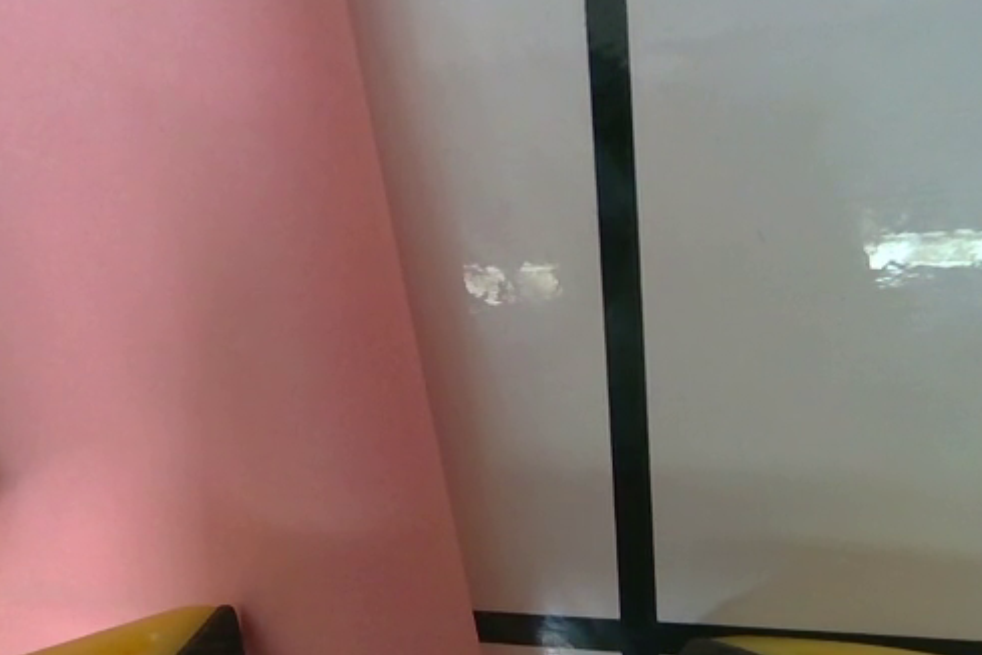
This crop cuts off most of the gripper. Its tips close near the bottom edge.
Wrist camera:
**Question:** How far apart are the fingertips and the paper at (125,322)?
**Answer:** around 5.5 centimeters

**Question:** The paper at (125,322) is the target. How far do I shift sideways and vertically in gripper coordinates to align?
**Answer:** left by 3.9 centimeters, up by 3.6 centimeters

